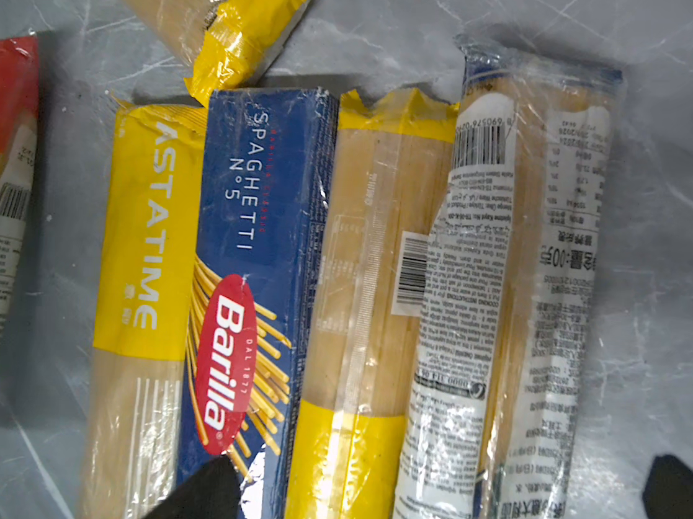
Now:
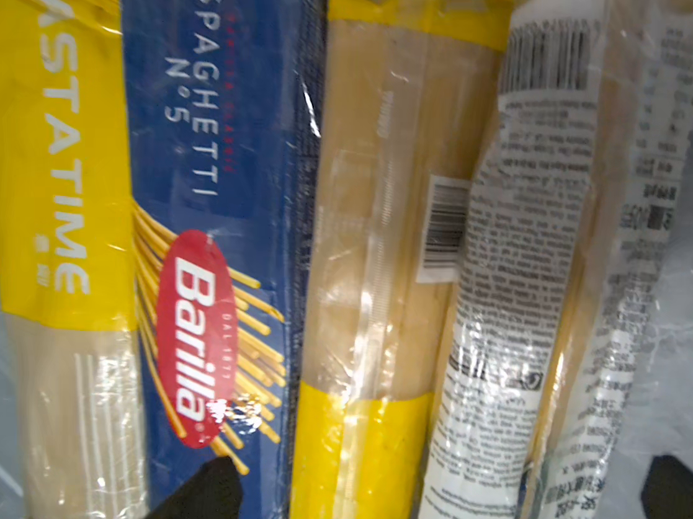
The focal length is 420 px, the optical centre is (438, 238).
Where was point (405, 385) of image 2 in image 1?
[382, 403]
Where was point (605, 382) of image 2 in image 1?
[550, 404]
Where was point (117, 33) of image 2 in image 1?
[202, 145]
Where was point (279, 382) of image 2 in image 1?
[284, 400]
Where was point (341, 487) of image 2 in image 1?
[324, 493]
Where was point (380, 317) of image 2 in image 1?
[362, 341]
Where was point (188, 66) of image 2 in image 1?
[243, 163]
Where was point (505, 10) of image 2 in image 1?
[455, 117]
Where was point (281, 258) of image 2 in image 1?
[293, 296]
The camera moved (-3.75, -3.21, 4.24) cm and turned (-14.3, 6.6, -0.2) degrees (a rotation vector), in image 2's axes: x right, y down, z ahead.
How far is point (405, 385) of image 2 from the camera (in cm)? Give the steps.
In image 1: (382, 403)
Lens distortion: small, but non-square pixels can throw off triangulation
Depth by eye ≈ 16.6 cm
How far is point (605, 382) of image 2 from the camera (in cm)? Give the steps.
In image 1: (550, 404)
Lens distortion: small, but non-square pixels can throw off triangulation
Depth by eye ≈ 16.2 cm
